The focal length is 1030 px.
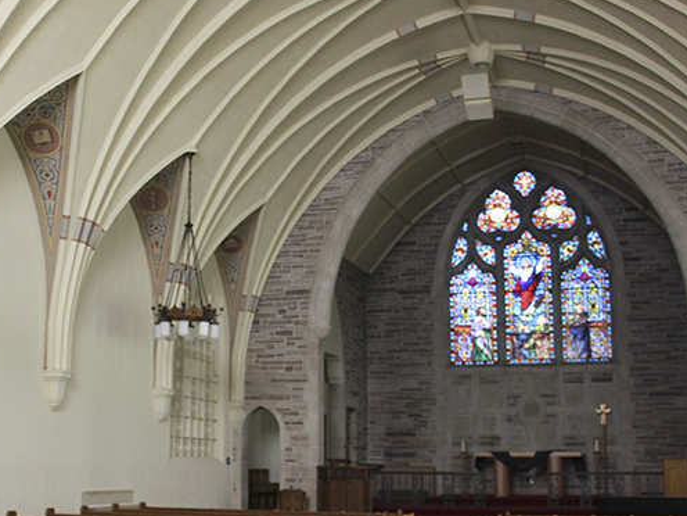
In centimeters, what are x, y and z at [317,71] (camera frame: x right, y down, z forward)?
(-40, -287, 1579)

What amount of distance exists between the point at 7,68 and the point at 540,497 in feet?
45.3

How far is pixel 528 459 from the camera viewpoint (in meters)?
20.4

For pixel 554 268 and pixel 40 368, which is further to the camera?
pixel 554 268

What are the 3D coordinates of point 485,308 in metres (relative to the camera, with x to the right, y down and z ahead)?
(3.14, 1.12, 23.12)

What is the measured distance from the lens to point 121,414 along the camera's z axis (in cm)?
1412

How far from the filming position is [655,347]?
21.9 m

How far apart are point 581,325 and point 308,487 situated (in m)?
8.08

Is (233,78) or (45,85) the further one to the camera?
(233,78)

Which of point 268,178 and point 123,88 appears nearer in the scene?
point 123,88

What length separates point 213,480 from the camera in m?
17.1

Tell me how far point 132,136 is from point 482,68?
7.03m

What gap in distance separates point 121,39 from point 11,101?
1.84 m

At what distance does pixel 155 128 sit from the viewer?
520 inches

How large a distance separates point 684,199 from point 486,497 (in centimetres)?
720

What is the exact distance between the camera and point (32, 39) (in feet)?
34.2

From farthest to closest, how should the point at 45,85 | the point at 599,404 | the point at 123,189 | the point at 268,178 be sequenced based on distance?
1. the point at 599,404
2. the point at 268,178
3. the point at 123,189
4. the point at 45,85

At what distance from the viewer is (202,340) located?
17.0 m

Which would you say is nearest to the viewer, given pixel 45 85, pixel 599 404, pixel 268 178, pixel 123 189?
pixel 45 85

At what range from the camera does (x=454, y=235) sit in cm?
2341

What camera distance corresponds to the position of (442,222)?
2347 centimetres

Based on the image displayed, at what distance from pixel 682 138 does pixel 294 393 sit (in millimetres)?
7600

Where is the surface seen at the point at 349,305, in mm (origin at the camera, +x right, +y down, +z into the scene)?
(124, 1033, 22269)
